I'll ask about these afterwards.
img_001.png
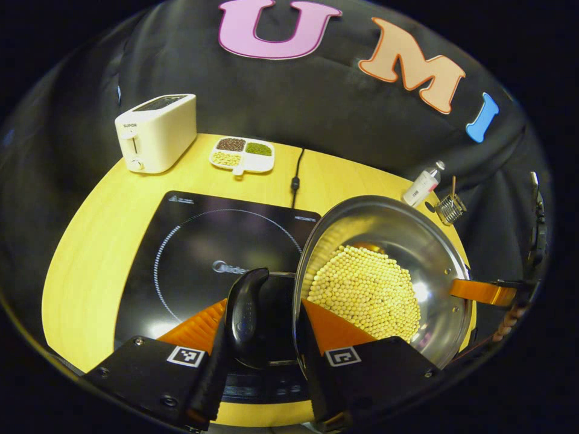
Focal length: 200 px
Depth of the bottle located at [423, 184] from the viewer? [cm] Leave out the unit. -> 44.7
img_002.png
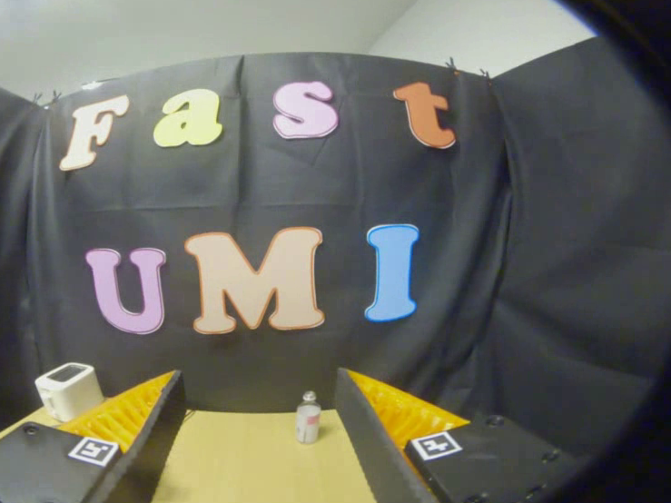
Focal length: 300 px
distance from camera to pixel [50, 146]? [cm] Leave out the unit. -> 62.1
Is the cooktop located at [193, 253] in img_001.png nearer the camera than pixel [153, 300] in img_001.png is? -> No
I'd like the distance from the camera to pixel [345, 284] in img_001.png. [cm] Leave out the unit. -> 19.9
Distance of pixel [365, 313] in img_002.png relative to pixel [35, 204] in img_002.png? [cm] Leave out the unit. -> 119.6
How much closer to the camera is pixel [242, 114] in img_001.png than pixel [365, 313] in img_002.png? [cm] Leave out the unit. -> 33.7
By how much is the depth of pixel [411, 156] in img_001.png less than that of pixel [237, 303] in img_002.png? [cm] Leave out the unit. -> 16.1
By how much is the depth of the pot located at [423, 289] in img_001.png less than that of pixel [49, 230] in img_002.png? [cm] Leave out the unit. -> 40.5
